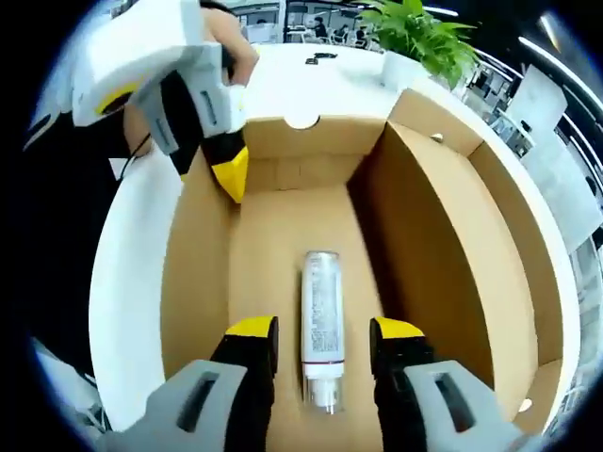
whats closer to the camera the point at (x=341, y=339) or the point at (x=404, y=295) The point at (x=341, y=339), by the look of it.
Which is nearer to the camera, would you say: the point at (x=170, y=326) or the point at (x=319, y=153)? Going with the point at (x=170, y=326).
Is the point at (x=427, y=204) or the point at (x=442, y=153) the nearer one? Closer: the point at (x=427, y=204)
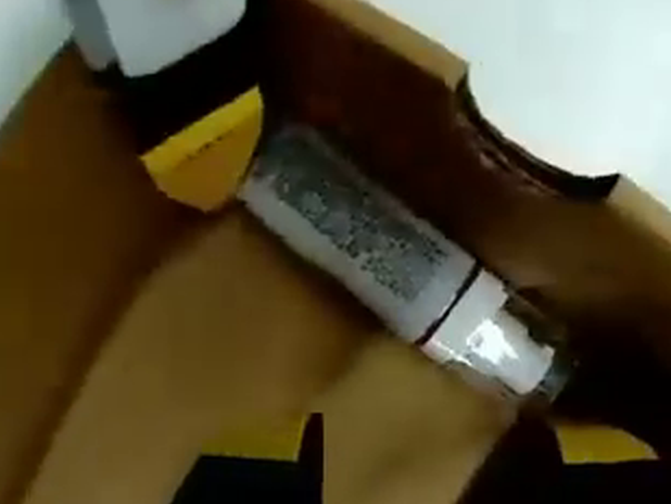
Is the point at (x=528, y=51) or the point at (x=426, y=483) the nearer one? Closer: the point at (x=426, y=483)
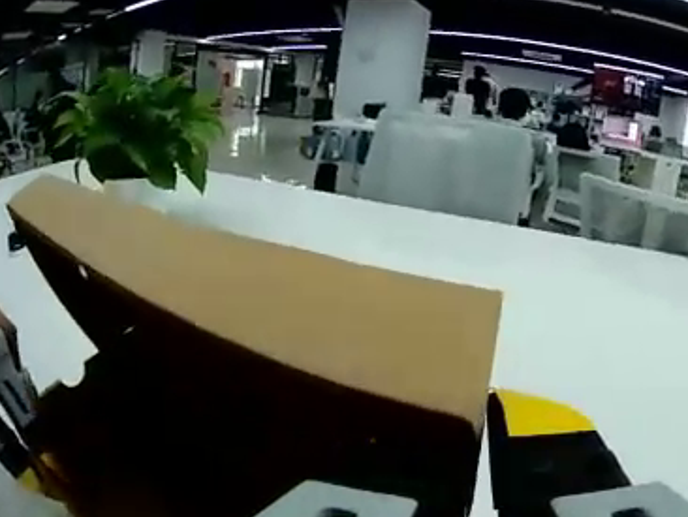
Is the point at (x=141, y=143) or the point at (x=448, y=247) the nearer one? Closer: the point at (x=141, y=143)
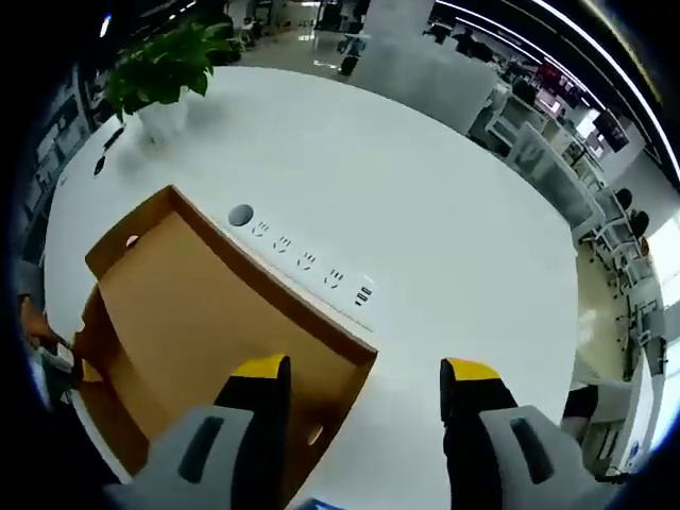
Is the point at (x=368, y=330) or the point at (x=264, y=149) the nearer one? Closer: the point at (x=368, y=330)
